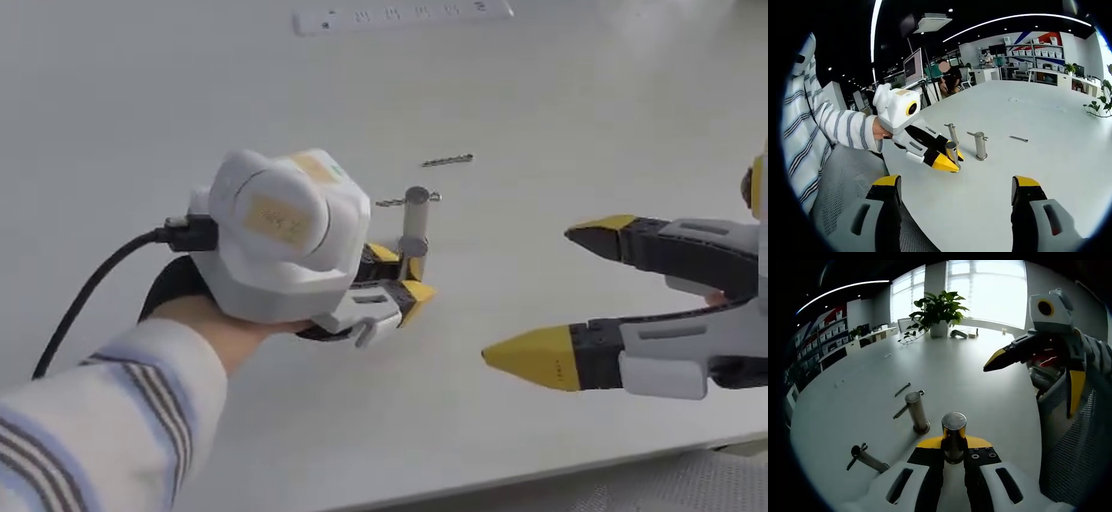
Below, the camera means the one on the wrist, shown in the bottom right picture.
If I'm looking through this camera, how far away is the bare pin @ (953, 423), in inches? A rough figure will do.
approximately 3 inches
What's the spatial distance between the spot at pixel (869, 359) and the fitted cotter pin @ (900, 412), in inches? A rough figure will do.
approximately 20 inches
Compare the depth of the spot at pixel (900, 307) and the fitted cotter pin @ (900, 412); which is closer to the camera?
the fitted cotter pin @ (900, 412)
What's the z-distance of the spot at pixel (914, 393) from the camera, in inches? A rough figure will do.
approximately 5 inches
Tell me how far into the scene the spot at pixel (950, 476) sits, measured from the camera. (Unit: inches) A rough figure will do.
approximately 4 inches
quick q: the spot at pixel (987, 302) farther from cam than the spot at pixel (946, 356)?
yes
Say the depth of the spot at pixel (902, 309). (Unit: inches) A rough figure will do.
approximately 105 inches
